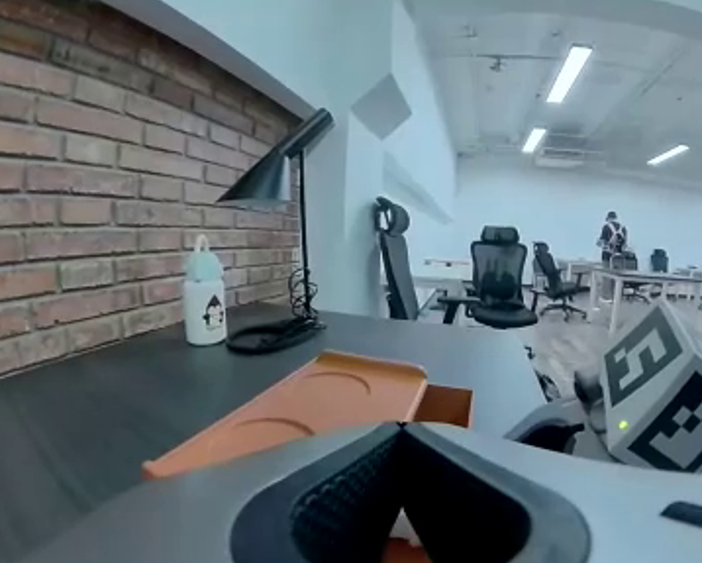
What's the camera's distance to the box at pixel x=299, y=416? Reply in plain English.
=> Seen from the camera, the box at pixel x=299, y=416 lies at a depth of 25.2 centimeters.
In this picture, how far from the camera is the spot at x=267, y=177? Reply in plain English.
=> In camera coordinates, the spot at x=267, y=177 has a depth of 57.7 centimeters.
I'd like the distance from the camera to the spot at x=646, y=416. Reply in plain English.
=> Seen from the camera, the spot at x=646, y=416 lies at a depth of 8.9 centimeters.
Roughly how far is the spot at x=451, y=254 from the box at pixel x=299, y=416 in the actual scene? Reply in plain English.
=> The spot at x=451, y=254 and the box at pixel x=299, y=416 sit about 494.8 centimeters from each other.
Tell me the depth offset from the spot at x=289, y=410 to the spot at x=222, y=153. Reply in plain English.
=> Taking the spot at x=289, y=410 as the reference, the spot at x=222, y=153 is farther away by 54.6 centimeters.
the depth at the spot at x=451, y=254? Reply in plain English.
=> The camera sees the spot at x=451, y=254 at a depth of 483.6 centimeters.
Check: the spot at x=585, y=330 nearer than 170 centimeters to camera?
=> No
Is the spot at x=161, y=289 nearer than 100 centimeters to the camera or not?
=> Yes
